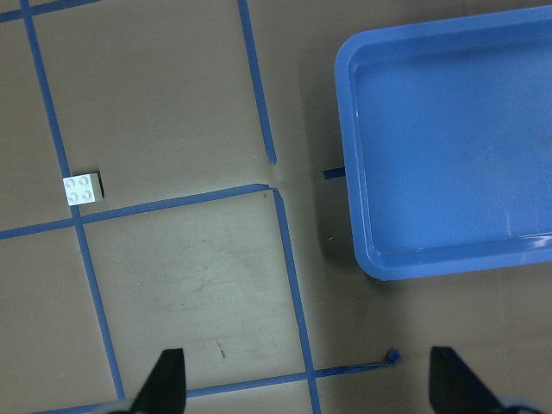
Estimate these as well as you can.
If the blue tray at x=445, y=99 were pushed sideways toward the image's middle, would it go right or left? left
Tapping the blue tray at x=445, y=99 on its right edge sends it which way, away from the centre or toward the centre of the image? toward the centre
